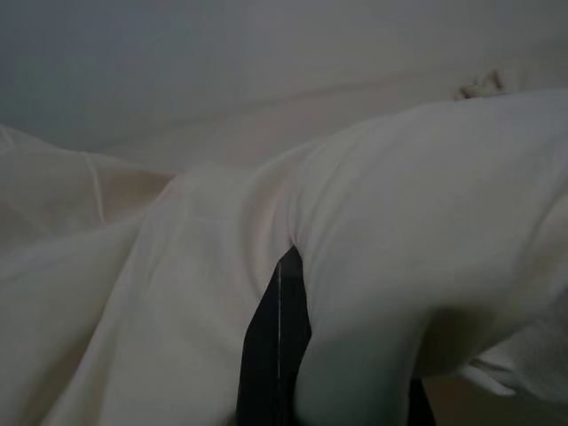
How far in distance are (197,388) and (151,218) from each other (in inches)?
3.36

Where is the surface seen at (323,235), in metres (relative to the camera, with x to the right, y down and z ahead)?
(0.009, 0.006, 0.078)

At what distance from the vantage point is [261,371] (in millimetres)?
66

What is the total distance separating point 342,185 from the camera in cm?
8.1

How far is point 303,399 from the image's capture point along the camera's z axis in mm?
64

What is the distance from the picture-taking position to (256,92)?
2.940 ft

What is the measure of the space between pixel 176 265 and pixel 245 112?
2.658ft

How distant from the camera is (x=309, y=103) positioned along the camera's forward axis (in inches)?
34.06

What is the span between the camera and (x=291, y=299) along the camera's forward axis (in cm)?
7.6

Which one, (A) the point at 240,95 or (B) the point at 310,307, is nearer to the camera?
(B) the point at 310,307

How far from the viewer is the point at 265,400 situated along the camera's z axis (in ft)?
0.199

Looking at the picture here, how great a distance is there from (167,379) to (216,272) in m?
0.034

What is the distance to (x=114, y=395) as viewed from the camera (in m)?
0.100

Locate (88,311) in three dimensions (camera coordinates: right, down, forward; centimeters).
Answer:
(-7.0, 3.7, 12.8)

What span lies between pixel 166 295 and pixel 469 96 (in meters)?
0.747

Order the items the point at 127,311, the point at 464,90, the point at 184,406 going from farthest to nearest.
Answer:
the point at 464,90
the point at 127,311
the point at 184,406

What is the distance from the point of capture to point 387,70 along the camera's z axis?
883 mm

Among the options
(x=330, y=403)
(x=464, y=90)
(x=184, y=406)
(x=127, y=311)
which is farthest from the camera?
(x=464, y=90)

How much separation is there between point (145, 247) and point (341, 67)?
2.739ft

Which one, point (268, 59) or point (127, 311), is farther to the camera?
point (268, 59)

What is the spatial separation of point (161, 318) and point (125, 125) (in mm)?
926

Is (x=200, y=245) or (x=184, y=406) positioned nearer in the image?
(x=184, y=406)

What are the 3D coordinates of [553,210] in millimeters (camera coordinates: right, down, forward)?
(50, 0, 67)
